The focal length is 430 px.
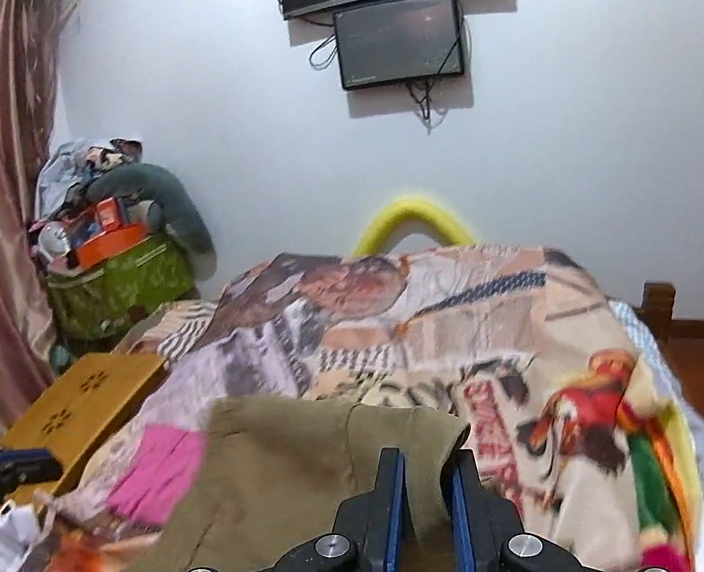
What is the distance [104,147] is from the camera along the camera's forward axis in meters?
1.564

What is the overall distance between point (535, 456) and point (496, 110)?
1.188 meters

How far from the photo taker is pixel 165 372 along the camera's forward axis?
86.3 cm

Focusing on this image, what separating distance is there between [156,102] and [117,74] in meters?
0.319

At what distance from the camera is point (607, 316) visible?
0.473m

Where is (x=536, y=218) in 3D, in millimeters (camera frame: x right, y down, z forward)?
(611, -246, 1348)

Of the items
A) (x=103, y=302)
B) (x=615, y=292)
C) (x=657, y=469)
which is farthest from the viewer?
(x=103, y=302)

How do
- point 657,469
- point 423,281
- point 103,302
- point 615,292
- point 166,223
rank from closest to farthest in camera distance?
point 657,469 → point 423,281 → point 615,292 → point 103,302 → point 166,223

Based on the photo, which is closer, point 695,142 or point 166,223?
point 695,142

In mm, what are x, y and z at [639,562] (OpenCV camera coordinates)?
(215, 205, 220)

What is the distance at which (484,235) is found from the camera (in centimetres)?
143.2

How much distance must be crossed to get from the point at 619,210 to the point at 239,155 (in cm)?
138.8

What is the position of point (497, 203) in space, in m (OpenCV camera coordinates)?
(0.478, -0.291, 1.374)

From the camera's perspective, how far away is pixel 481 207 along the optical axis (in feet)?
4.585

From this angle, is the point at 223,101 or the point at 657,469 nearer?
the point at 657,469

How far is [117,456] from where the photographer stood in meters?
0.541

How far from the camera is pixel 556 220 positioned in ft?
4.353

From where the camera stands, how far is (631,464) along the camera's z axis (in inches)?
12.42

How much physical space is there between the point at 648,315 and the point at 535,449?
0.562 meters

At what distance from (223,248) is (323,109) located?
712 millimetres

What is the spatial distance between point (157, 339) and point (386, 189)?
893mm

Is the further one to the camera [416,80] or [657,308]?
[416,80]

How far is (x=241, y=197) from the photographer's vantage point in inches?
65.14
